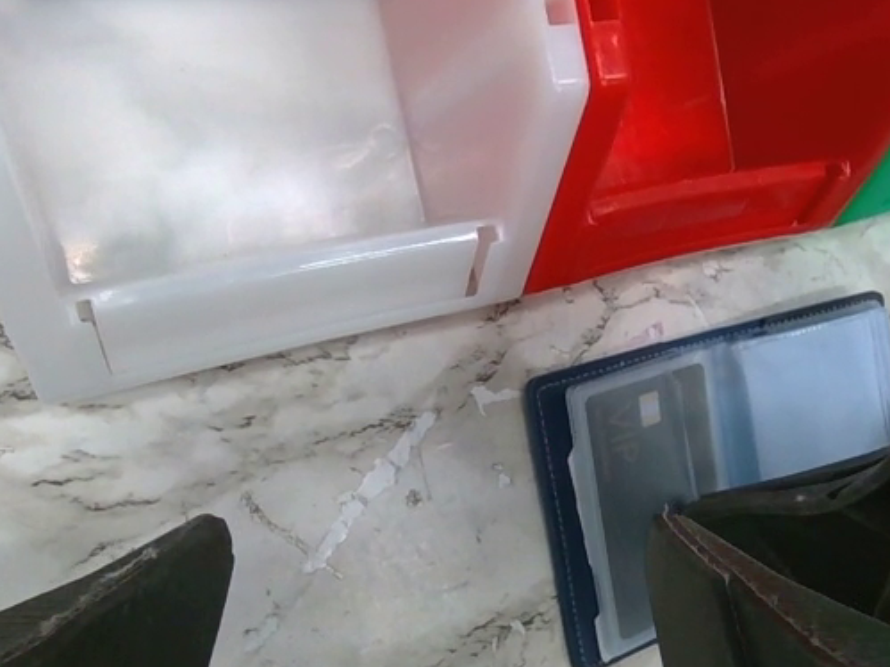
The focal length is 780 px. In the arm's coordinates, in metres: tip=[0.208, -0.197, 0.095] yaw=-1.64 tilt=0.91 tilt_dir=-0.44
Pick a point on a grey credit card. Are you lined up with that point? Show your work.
Grey credit card: pixel (646, 416)
Going straight down, the gripper lands at: (328, 489)
Error right in the image: about 0.105 m
Error up in the image: about 0.020 m
Image right, in the arm's axes = (cos(yaw), sin(yaw)) = (cos(-1.64), sin(-1.64)) = (-0.069, -0.998)
Image up, in the arm's axes = (-sin(yaw), cos(yaw)) = (0.998, -0.069)
Move = error right * image right + error up * image up = 0.105 * (-0.069, -0.998) + 0.020 * (0.998, -0.069) = (0.013, -0.106) m
Target = tip + move = (0.208, -0.197) + (0.013, -0.106) = (0.221, -0.303) m
Length of the move = sqrt(0.013^2 + (-0.106)^2) = 0.107 m
Lined up (within 0.02 m)? 0.107 >= 0.02, so no
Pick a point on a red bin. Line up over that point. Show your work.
Red bin: pixel (757, 91)
Going straight down, the gripper lands at: (328, 489)
Error right in the image: about 0.141 m
Error up in the image: about 0.130 m
Image right, in the arm's axes = (cos(yaw), sin(yaw)) = (cos(-1.64), sin(-1.64)) = (-0.069, -0.998)
Image up, in the arm's axes = (-sin(yaw), cos(yaw)) = (0.998, -0.069)
Move = error right * image right + error up * image up = 0.141 * (-0.069, -0.998) + 0.130 * (0.998, -0.069) = (0.120, -0.150) m
Target = tip + move = (0.208, -0.197) + (0.120, -0.150) = (0.328, -0.347) m
Length of the move = sqrt(0.120^2 + (-0.150)^2) = 0.192 m
Already lined up (within 0.02 m)? 0.192 >= 0.02, so no
